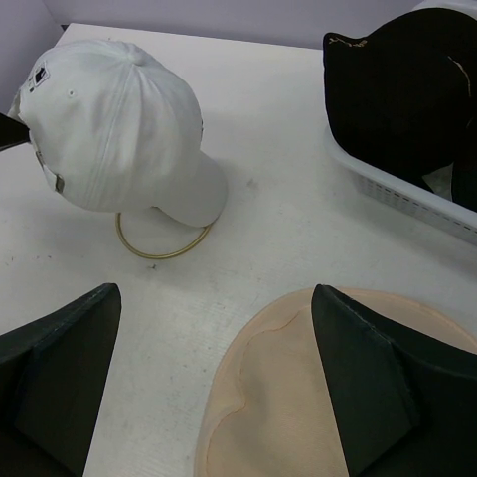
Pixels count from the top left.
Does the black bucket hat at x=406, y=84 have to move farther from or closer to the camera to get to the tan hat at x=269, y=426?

closer

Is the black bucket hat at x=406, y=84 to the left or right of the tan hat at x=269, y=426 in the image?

right

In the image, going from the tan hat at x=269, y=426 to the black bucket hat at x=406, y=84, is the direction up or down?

up

